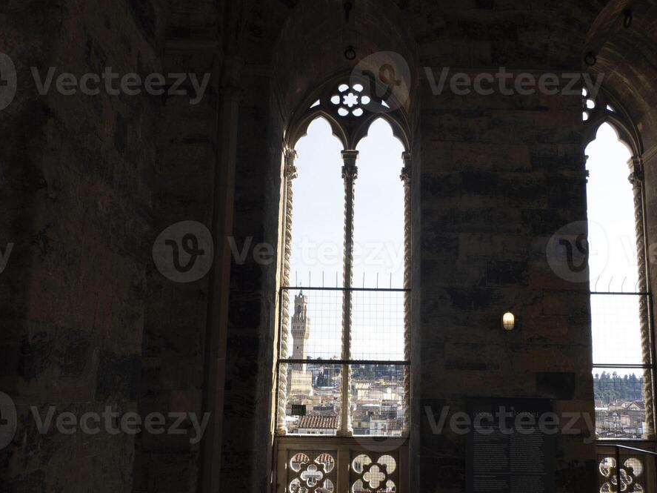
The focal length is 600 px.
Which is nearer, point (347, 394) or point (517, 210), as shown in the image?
point (517, 210)

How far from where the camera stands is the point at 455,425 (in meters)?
4.49

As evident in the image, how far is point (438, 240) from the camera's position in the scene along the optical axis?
480cm

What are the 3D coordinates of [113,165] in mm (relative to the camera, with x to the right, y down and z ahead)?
(-875, -328, 2564)

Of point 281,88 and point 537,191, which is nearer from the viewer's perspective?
point 537,191

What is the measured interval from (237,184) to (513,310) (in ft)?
8.02

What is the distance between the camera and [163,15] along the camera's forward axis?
3.14m

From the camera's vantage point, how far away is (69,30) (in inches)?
86.5

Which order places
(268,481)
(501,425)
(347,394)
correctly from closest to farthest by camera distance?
1. (501,425)
2. (268,481)
3. (347,394)

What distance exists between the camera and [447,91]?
503 centimetres

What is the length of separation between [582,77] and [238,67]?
2855 mm

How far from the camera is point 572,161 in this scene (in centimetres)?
484

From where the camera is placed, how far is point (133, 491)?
4.22 m

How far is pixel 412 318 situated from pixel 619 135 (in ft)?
12.4

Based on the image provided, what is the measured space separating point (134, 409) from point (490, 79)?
12.6 ft

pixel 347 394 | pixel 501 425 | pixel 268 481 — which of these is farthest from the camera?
pixel 347 394

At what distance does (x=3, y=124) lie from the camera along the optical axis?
80.7 inches

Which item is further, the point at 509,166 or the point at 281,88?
the point at 281,88

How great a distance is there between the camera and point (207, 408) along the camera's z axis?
4472mm

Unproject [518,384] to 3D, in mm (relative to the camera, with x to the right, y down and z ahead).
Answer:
(1466, 1064, 4530)

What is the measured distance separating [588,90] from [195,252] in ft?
14.1

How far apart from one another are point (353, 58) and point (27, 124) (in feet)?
16.7

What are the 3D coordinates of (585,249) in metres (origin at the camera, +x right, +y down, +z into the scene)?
(2.05, 0.02, 4.69)
